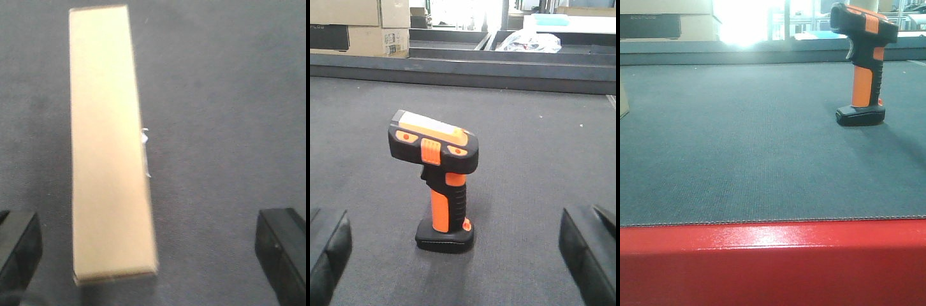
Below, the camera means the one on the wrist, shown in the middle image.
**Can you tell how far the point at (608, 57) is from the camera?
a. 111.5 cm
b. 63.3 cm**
a. 111.5 cm

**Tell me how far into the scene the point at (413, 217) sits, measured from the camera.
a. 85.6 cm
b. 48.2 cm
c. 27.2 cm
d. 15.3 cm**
b. 48.2 cm

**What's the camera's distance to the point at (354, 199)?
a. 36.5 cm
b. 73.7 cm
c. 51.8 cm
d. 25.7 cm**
c. 51.8 cm

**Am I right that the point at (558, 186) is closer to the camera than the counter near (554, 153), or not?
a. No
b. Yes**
b. Yes

